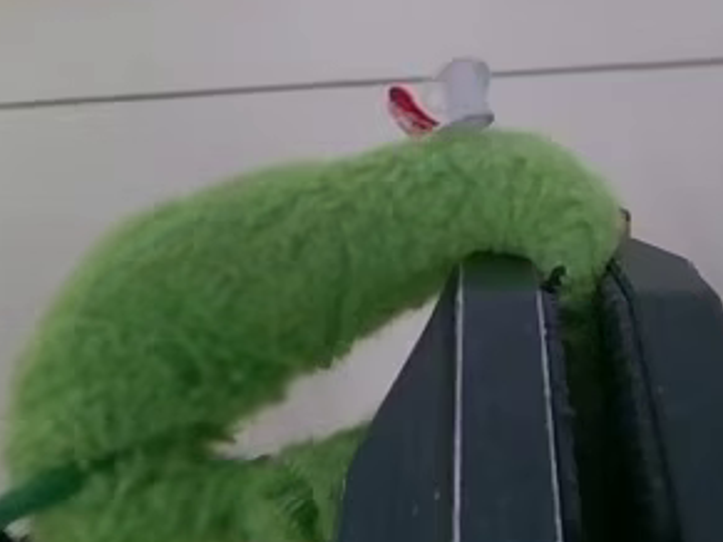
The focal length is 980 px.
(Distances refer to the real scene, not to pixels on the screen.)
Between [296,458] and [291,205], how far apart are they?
0.024 m

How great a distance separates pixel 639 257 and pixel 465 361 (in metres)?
0.022

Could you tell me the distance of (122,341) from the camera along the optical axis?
0.306ft

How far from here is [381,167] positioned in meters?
0.094

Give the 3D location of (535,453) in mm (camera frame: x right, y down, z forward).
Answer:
(11, 12, 62)

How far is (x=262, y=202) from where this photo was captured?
0.314ft

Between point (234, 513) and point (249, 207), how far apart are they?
0.092ft

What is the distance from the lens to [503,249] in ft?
0.283

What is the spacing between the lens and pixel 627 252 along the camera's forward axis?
8.5 cm

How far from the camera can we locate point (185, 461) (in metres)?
0.093

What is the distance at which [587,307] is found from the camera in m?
0.082

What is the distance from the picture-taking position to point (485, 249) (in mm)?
88

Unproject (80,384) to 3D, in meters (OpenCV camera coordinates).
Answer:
(-0.025, 0.010, 0.093)

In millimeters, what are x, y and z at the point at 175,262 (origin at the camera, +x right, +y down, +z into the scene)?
(-17, -1, 95)

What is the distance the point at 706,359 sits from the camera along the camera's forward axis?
0.225ft
